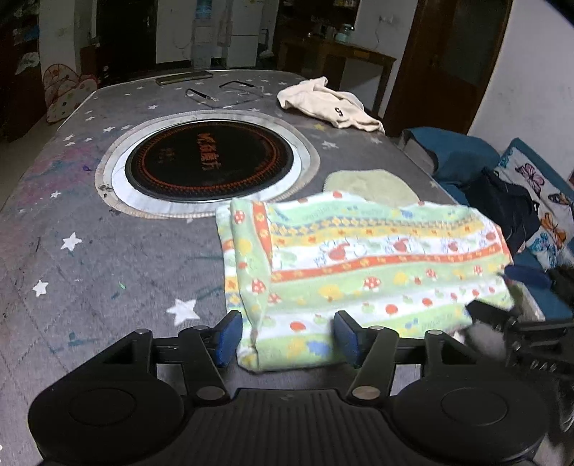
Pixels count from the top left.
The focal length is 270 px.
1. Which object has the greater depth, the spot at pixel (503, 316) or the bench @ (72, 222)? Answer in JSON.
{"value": "bench @ (72, 222)"}
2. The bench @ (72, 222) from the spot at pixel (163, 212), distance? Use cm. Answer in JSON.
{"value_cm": 11.4}
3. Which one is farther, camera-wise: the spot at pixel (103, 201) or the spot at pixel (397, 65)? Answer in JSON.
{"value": "spot at pixel (397, 65)"}
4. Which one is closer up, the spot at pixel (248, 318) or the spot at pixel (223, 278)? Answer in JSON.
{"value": "spot at pixel (248, 318)"}
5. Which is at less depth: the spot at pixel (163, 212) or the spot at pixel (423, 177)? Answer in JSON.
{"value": "spot at pixel (163, 212)"}
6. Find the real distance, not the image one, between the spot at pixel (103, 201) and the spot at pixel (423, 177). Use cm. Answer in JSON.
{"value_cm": 46.0}
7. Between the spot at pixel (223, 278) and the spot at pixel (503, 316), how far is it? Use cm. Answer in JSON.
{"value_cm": 23.5}
